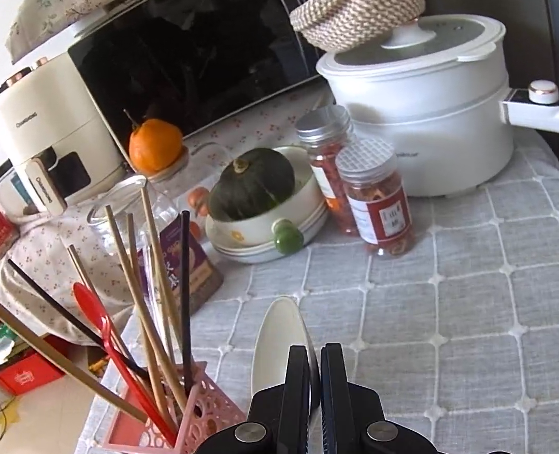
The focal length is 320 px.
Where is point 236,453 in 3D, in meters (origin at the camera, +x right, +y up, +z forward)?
(-0.010, -0.048, 0.070)

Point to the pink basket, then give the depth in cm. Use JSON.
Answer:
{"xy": [203, 412], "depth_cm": 24.3}

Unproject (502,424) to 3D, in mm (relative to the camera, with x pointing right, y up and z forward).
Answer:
(163, -145, 216)

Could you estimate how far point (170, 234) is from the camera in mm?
419

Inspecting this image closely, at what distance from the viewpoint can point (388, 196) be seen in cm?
35.5

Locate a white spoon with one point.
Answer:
(277,343)

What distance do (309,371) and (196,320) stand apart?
36.2cm

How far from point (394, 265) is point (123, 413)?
11.90 inches

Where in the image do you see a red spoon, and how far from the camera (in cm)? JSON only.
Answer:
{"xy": [98, 318], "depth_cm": 25.7}

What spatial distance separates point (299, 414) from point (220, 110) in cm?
60.0

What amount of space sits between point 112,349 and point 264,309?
0.197m

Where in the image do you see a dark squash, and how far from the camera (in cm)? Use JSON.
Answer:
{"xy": [256, 185], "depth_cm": 44.6}

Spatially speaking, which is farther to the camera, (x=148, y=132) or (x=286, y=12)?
(x=286, y=12)

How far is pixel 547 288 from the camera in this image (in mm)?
283

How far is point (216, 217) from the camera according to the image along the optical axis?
1.542 feet

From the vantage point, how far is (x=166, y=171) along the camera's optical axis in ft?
1.716

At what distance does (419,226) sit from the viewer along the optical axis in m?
0.416

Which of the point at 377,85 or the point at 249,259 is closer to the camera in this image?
the point at 377,85

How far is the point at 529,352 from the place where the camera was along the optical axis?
0.816 ft

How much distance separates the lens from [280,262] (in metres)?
0.466

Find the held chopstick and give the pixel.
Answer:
[27, 337]
